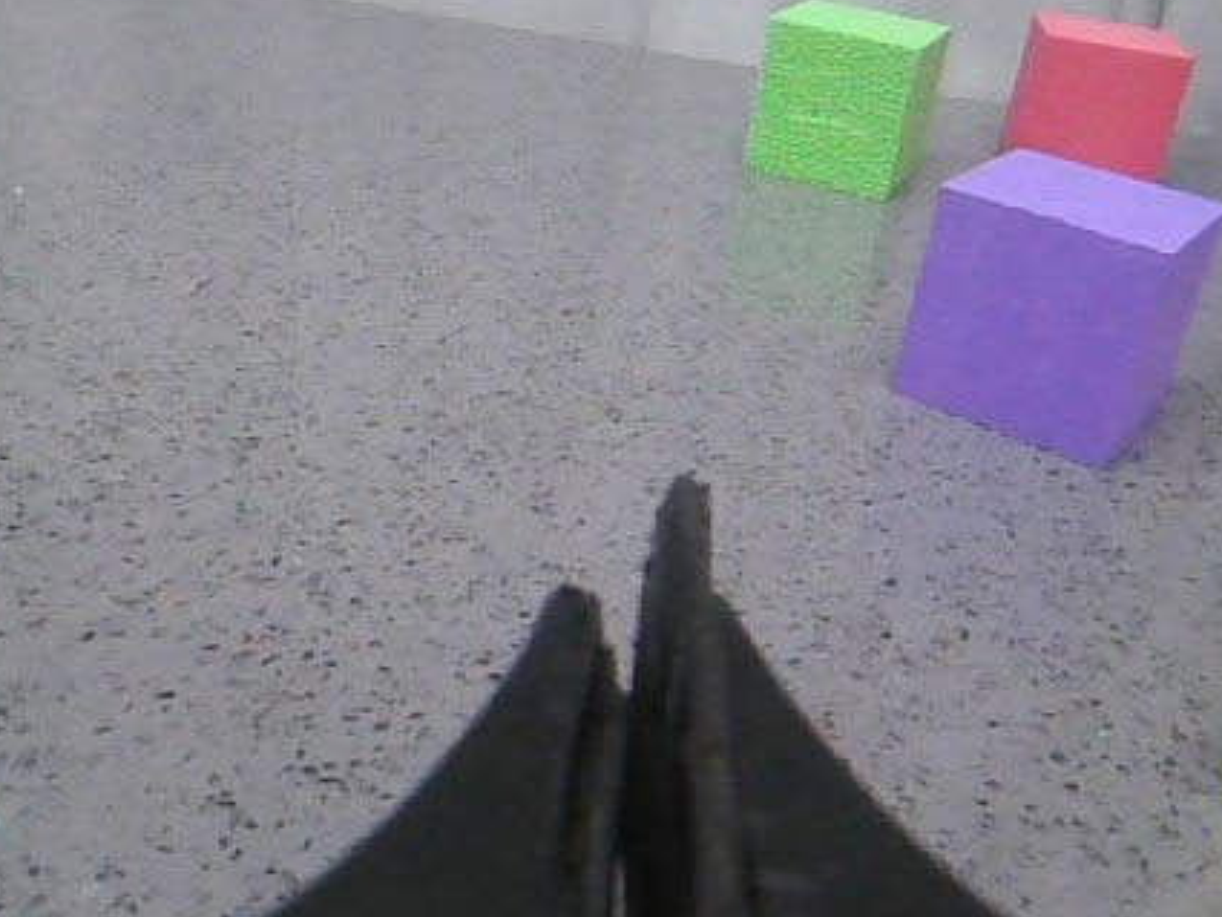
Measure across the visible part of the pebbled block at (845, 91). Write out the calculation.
Actual span ≈ 7.0 cm
Endpoints: (825, 183), (864, 10)
Span in pixels = √((864 - 825)² + (183 - 10)²) = 177 px
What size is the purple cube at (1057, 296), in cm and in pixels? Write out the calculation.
Actual span ≈ 7.6 cm
Endpoints: (1018, 435), (1093, 169)
Span in pixels = √((1093 - 1018)² + (435 - 169)²) = 276 px
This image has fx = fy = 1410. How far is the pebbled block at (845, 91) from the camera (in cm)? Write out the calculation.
Distance = focal length · actual span / span in pixels = 1410 · 7.0 / 177 = 55.8 cm
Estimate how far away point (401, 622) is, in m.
0.26
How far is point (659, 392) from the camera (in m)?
0.36
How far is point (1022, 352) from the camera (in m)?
0.36
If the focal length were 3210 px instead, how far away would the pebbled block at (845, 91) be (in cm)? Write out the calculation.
Distance = focal length · actual span / span in pixels = 3210 · 7.0 / 177 = 126.9 cm
